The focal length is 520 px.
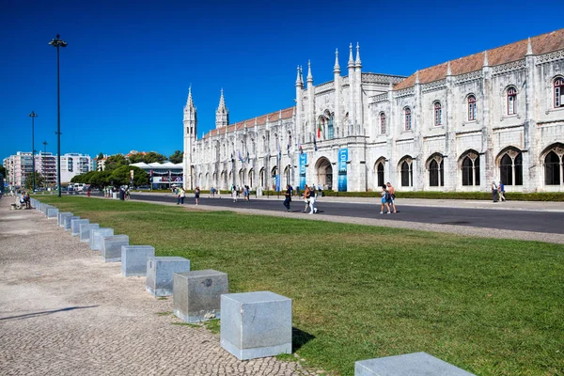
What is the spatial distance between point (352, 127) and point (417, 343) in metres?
51.0

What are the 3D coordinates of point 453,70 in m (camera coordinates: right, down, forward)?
(15.81, -10.87, 47.75)

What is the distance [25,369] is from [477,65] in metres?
45.8

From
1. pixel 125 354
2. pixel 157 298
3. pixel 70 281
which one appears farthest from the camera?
pixel 70 281

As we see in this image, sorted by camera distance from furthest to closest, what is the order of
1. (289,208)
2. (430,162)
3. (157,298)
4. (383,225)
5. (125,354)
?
(430,162)
(289,208)
(383,225)
(157,298)
(125,354)

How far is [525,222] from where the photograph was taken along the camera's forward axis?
67.4ft

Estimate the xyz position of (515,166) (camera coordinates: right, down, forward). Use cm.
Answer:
(1808, -164, 4009)

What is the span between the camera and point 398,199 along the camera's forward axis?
43562 millimetres

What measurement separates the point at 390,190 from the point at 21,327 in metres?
22.6

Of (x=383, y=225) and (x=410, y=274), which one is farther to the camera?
(x=383, y=225)

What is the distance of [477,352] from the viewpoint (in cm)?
520

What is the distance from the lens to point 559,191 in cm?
3638

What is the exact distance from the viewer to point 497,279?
869 cm

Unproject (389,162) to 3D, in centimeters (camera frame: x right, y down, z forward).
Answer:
(1081, -260, 5203)

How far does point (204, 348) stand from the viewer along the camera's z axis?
5.73 m

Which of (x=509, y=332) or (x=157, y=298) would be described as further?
(x=157, y=298)

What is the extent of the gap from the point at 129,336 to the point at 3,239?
14345 mm

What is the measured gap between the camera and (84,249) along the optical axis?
1461 cm

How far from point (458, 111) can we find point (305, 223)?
28.8m

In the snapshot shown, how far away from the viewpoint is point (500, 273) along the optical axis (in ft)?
30.3

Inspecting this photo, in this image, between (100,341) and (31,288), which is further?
(31,288)

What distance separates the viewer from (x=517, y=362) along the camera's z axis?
4934 mm

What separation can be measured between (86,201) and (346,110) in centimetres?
2923
